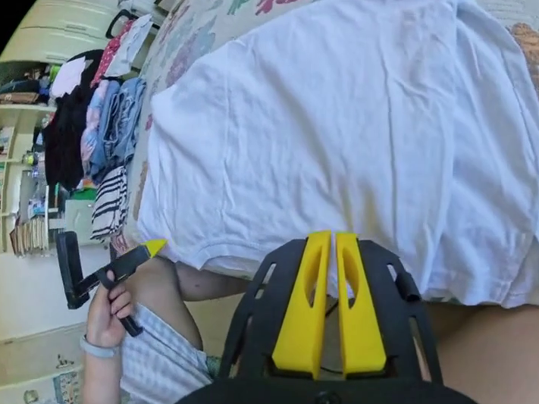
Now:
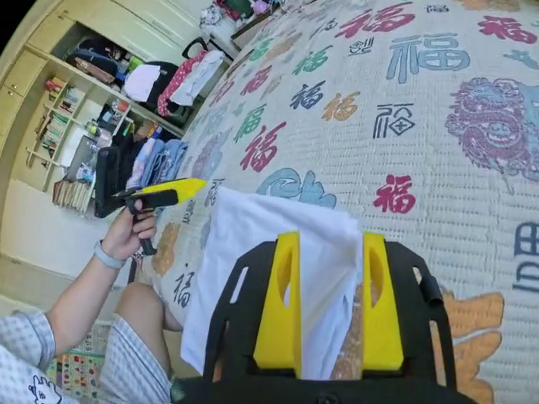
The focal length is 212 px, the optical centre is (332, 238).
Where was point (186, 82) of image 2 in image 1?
[118, 53]
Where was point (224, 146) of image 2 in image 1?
[216, 28]
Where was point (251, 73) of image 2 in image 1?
out of view
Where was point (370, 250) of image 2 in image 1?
moved
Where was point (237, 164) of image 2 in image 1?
[253, 18]
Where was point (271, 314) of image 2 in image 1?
moved
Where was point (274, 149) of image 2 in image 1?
out of view
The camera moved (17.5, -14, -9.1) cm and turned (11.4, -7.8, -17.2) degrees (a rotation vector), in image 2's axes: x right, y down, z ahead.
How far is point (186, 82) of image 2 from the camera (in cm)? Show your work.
Match in image 1: (118, 53)
Lens distortion: too large to triangulate
Depth ~ 83.7 cm
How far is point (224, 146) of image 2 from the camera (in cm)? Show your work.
Match in image 1: (216, 28)
Lens distortion: too large to triangulate
Depth ~ 39.3 cm
